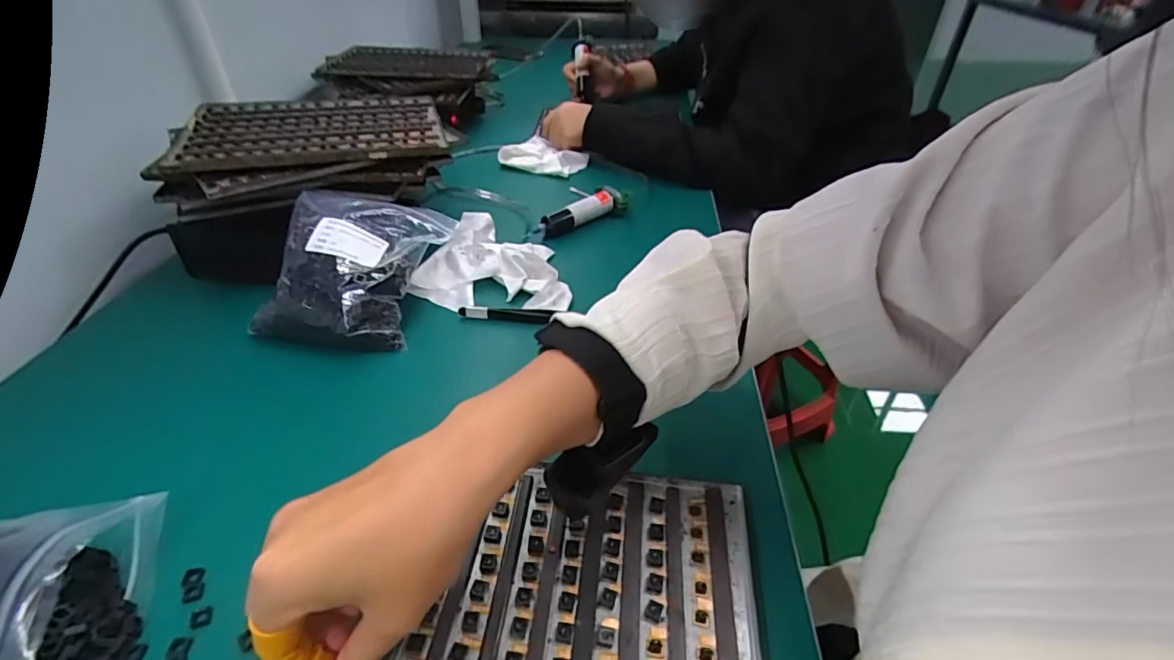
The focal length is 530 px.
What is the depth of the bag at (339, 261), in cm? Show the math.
Opposite edges: (377, 199), (322, 347)
Actual size ≈ 14.2 cm
Apparent size = sqrt((377 - 322)^2 + (347 - 199)^2) = 158 px
Distance from the camera = focal length * actual size / apparent size = 530 * 14.2 / 158 = 47.6 cm
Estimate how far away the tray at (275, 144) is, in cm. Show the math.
Opposite edges: (142, 171), (447, 146)
Actual size ≈ 32.1 cm
Apparent size = sqrt((447 - 142)^2 + (171 - 146)^2) = 306 px
Distance from the camera = focal length * actual size / apparent size = 530 * 32.1 / 306 = 55.6 cm
